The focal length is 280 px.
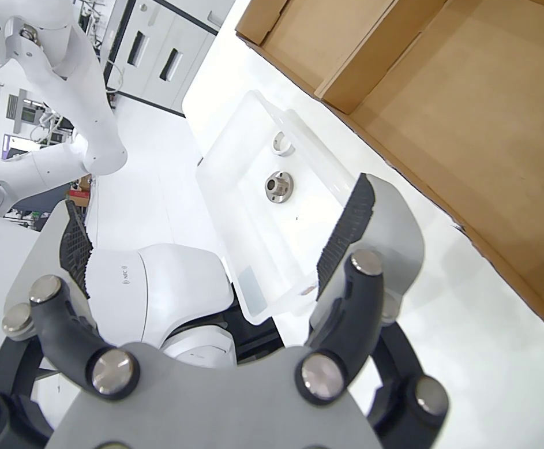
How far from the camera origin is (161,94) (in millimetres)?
957

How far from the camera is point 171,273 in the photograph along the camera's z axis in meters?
0.518

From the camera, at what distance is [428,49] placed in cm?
33.4

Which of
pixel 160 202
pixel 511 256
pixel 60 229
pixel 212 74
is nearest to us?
pixel 60 229

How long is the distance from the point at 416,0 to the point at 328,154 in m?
0.213

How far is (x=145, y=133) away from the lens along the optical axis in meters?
3.364

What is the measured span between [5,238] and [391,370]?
1.718ft

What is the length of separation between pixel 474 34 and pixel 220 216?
0.406 meters

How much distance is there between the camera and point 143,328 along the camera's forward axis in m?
0.472

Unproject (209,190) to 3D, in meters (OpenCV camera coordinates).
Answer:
(-0.120, -0.060, 0.490)

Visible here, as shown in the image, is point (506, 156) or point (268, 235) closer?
point (506, 156)

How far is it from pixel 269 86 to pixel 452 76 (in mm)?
323

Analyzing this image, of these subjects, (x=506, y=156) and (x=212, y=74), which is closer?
(x=506, y=156)

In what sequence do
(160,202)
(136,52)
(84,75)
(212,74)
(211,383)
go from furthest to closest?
(160,202)
(136,52)
(212,74)
(84,75)
(211,383)

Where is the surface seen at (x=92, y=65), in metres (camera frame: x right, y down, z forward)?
(-0.282, -0.246, 0.359)

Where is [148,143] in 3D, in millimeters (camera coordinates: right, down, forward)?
(-1601, -1009, 3219)

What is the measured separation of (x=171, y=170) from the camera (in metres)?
2.671

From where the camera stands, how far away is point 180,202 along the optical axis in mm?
2454

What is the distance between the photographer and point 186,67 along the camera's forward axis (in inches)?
36.48

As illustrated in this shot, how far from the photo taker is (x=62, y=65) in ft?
1.053

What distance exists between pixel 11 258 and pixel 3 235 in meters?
0.047

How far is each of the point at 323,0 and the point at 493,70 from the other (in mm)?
317

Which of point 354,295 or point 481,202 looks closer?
point 354,295
